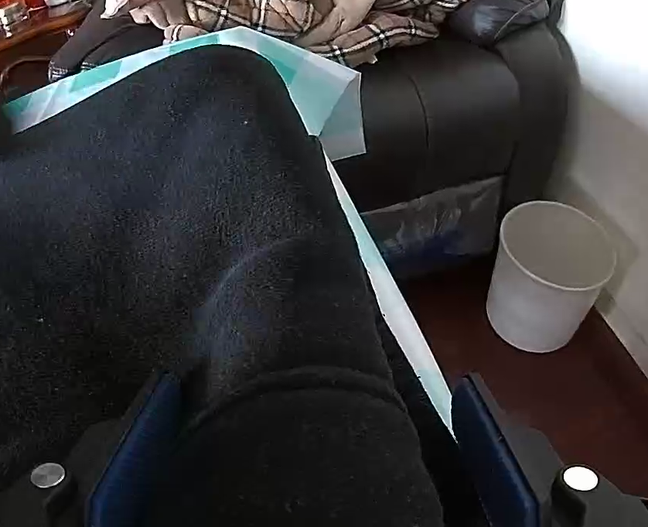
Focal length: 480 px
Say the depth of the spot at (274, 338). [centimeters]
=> 9.8 centimeters.
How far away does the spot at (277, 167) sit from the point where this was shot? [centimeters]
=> The camera is 13.6 centimeters from the spot at (277, 167).
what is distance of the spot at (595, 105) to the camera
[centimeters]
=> 73.0 centimeters or so.
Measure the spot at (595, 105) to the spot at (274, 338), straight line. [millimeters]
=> The distance is about 862 millimeters.
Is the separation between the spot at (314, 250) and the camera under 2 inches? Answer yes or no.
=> No.
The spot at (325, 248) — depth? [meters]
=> Estimated at 0.118 meters.
